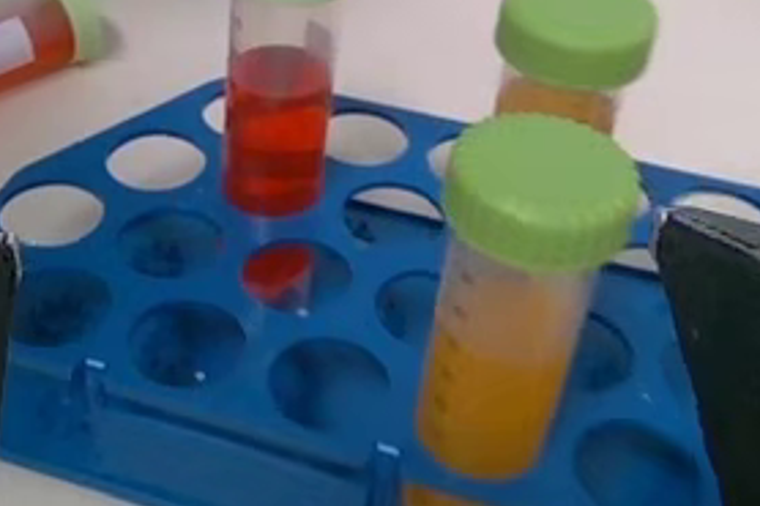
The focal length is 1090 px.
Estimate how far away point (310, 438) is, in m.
0.230
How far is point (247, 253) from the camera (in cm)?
27.5
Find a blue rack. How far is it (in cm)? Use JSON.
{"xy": [228, 406], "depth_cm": 23.6}
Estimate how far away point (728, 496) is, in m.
0.087
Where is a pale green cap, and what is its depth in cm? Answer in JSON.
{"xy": [542, 190], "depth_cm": 18.4}
